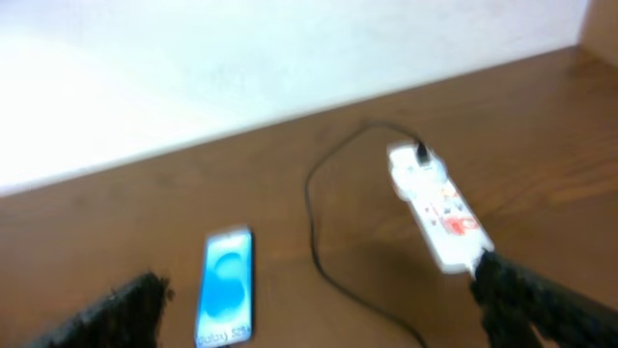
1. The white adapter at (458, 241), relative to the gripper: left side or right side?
right
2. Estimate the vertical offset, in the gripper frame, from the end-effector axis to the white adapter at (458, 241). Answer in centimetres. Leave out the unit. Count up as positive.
-15.1
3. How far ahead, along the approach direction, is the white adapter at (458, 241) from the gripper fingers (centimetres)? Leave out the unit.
22.6
